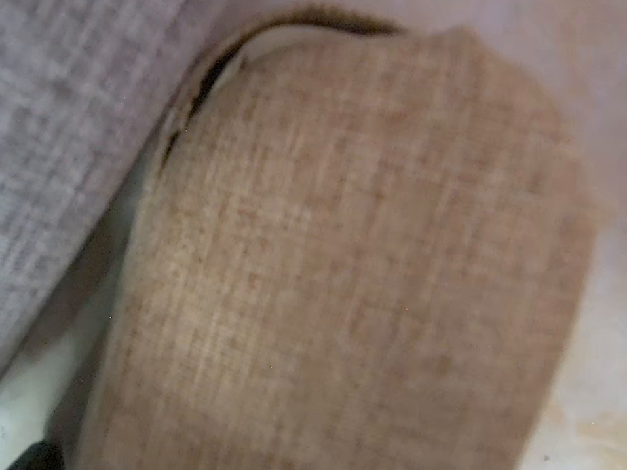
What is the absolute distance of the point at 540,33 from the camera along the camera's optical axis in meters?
0.083

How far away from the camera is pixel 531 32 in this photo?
0.082 meters

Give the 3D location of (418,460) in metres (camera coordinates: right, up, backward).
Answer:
(0.011, -0.025, -0.056)

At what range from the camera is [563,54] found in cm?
8.4

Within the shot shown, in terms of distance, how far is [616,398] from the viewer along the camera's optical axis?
0.109m

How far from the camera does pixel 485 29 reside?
0.080 meters

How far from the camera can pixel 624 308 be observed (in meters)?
0.102

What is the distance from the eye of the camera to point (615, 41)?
3.37 inches

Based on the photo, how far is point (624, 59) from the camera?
0.285 ft

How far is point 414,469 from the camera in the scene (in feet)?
0.184
